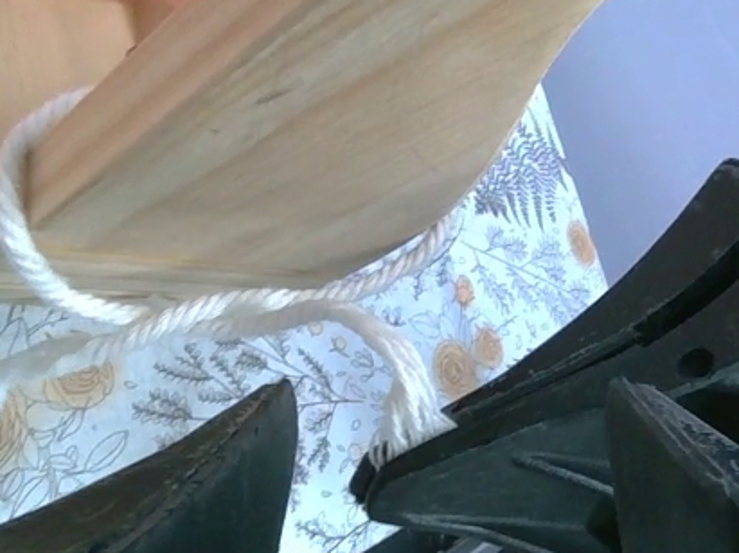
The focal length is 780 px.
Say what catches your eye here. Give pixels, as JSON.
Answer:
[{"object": "white cord", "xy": [241, 306]}]

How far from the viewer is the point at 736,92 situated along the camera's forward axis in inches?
24.22

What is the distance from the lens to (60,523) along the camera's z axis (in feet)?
0.271

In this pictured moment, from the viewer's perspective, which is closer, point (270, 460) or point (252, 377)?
point (270, 460)

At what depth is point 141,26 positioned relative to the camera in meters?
0.233

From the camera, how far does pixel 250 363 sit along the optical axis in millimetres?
355

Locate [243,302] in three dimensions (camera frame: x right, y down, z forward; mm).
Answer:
(-31, 7, 200)

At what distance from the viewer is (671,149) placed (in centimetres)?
65.7

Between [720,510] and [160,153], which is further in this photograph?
[160,153]

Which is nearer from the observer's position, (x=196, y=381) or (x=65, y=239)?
(x=65, y=239)

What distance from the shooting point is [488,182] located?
1.786 feet

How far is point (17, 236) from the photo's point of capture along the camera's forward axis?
0.161 m

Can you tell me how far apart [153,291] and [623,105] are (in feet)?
1.900

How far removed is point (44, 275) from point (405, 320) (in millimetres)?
283

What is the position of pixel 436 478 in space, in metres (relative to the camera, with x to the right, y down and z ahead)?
(0.015, 0.045, 0.169)

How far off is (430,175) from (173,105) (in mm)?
59

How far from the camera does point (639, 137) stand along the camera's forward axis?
0.673 meters

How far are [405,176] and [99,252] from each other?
0.226 feet
